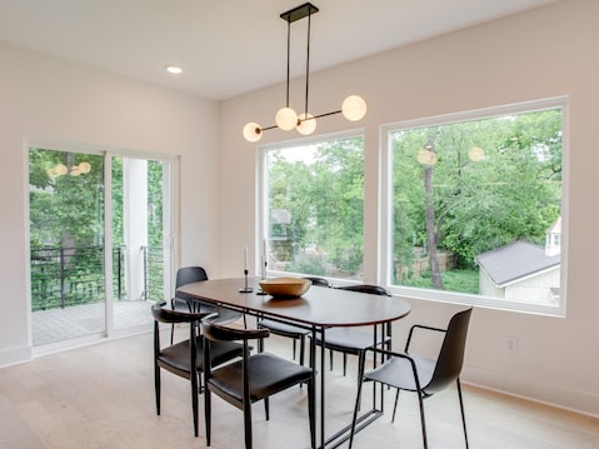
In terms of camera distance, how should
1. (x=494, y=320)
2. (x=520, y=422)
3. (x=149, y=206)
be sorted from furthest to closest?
(x=149, y=206), (x=494, y=320), (x=520, y=422)

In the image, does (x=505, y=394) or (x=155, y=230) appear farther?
(x=155, y=230)

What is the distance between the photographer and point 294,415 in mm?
2655

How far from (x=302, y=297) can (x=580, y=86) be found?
2.34 m

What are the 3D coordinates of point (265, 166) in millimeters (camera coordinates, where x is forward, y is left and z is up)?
(4851, 396, 702)

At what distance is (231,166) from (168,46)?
1.75 meters

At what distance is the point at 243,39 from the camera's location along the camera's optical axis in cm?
337

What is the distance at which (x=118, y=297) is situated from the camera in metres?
4.65

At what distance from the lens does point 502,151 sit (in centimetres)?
293

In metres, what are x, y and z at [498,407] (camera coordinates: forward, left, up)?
(2.62, -1.39, -1.27)

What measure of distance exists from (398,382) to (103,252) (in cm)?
356

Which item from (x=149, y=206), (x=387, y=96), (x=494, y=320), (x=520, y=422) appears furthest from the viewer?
(x=149, y=206)

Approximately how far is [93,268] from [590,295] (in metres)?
4.55

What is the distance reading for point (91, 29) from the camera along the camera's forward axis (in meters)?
3.30

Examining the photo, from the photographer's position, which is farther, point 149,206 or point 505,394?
point 149,206

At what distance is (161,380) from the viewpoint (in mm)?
3296

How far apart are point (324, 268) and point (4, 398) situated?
110 inches

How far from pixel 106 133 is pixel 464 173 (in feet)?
11.8

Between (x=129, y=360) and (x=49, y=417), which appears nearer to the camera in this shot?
(x=49, y=417)

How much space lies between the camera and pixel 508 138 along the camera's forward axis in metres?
2.90

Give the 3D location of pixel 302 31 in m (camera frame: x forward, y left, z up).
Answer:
(3.19, -0.03, 1.56)

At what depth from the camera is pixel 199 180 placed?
5075mm

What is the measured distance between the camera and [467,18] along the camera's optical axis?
2.82m
